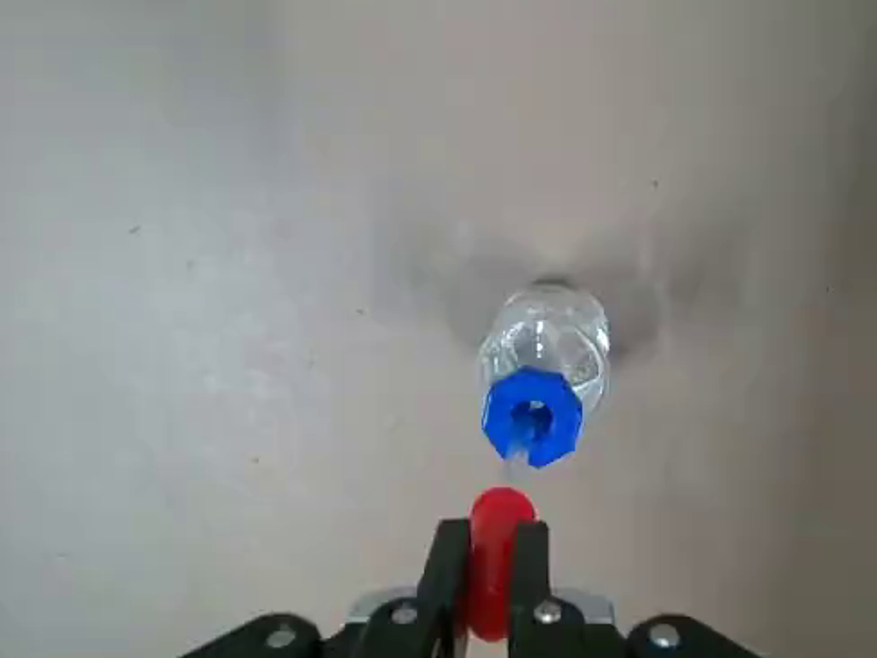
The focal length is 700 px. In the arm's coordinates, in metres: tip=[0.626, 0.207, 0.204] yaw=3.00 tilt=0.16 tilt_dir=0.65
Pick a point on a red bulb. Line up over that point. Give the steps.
Red bulb: at (502, 506)
Where the gripper would land: (539, 408)
Error right in the image ≈ 0.002 m
Error up in the image ≈ 0.010 m, ignoring height (the point only appears below the landing spot because of the viewpoint)
Image right, in the arm's axes = (cos(yaw), sin(yaw)) = (cos(3.00), sin(3.00)) = (-0.990, 0.141)
Image up, in the arm's axes = (-sin(yaw), cos(yaw)) = (-0.141, -0.990)
Move = error right × image right + error up × image up = 0.002 × (-0.990, 0.141) + 0.010 × (-0.141, -0.990) = (-0.003, -0.010) m
New position = tip + move = (0.626, 0.207) + (-0.003, -0.010) = (0.623, 0.197) m
Distance to move = √((-0.003)² + (-0.010)²) = 0.010 m
Already lined up (within 0.02 m)? 0.010 < 0.02, so yes
